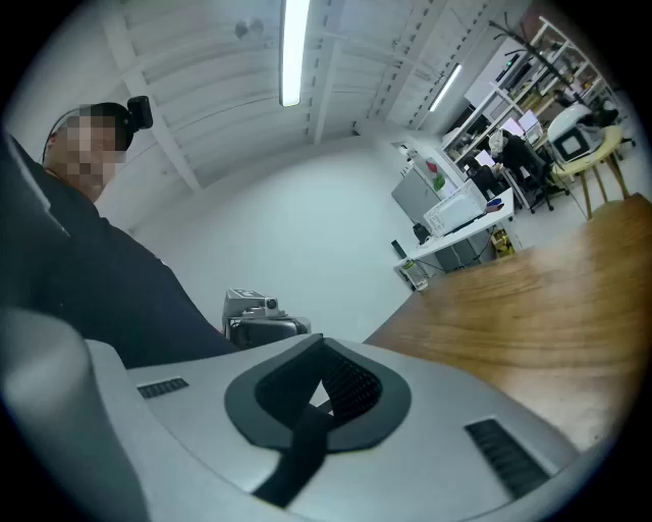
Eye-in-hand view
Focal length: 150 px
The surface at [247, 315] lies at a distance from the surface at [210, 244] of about 5.2 ft.
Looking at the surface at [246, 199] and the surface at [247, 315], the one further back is the surface at [246, 199].
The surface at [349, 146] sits 6.7 ft from the camera.
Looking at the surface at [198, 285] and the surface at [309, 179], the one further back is the surface at [309, 179].
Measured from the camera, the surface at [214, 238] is 4.6 ft away.
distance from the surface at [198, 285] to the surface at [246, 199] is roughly 3.5 ft
